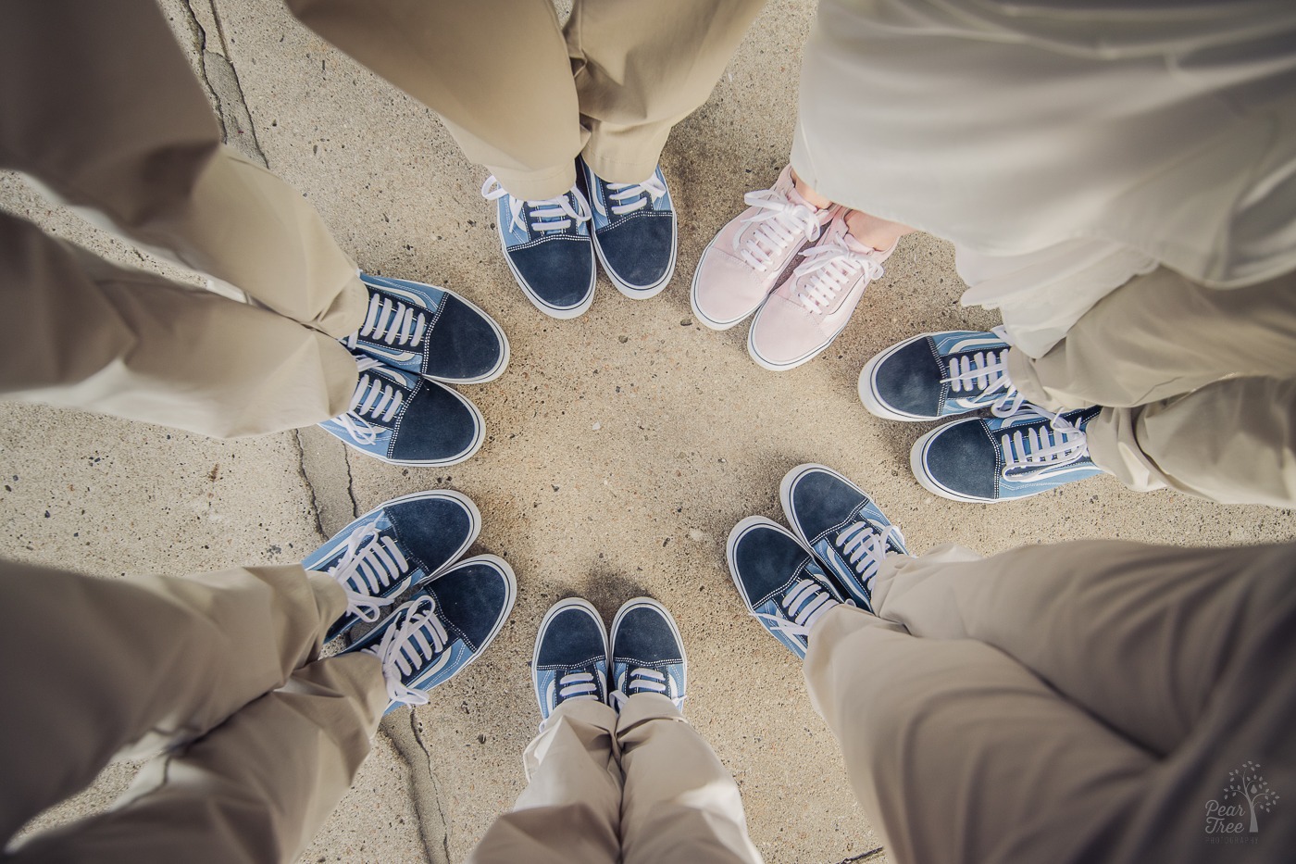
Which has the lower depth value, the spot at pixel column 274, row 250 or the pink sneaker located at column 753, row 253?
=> the spot at pixel column 274, row 250
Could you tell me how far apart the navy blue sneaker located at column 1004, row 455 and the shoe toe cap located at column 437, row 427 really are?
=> approx. 69.5 cm
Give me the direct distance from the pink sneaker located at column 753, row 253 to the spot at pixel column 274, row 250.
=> approx. 50.6 cm
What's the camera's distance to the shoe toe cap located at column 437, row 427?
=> approx. 78.5 cm
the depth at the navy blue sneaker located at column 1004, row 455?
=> approx. 80.3 cm
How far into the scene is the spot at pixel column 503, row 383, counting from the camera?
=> approx. 82.1 cm
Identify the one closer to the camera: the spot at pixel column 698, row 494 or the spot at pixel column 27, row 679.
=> the spot at pixel column 27, row 679
